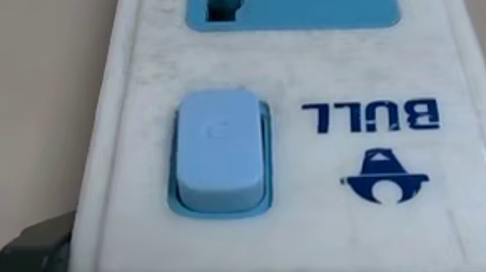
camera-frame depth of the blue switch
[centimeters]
8.1 cm
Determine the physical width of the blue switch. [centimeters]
1.1 cm
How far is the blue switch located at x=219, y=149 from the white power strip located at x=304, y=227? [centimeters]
1.4 cm
